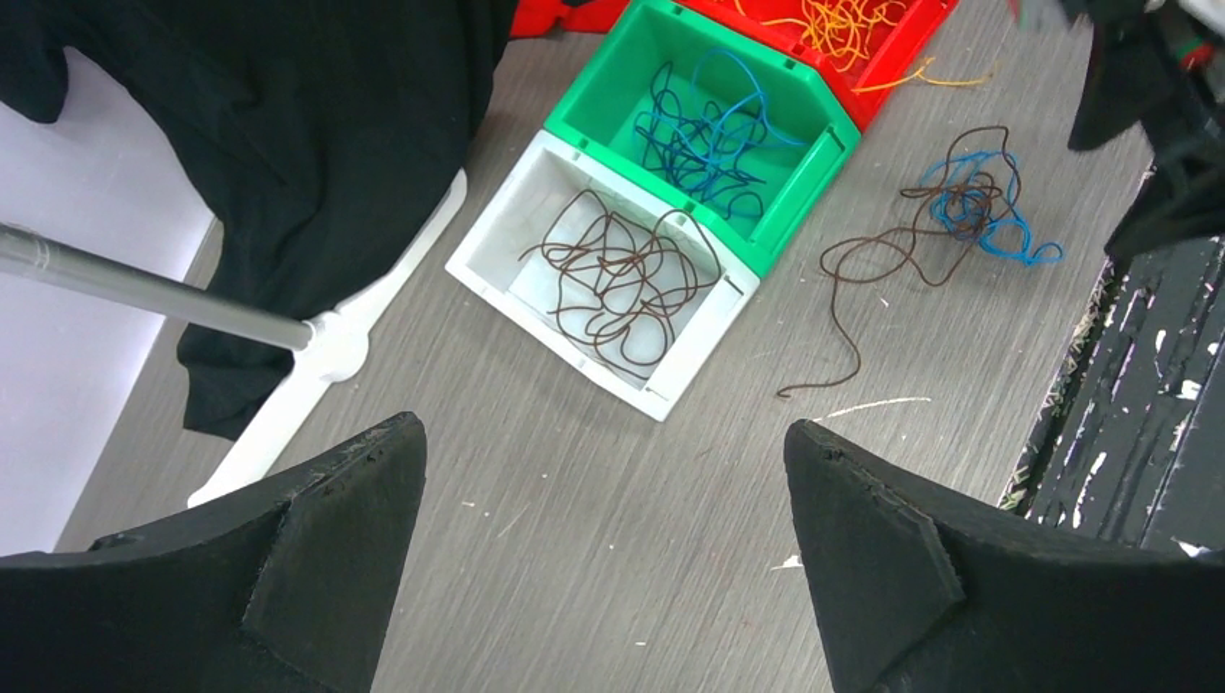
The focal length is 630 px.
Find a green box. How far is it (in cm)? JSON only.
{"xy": [660, 35], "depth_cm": 44.9}
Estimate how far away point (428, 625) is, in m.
0.483
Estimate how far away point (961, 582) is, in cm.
7.3
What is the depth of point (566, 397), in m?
0.482
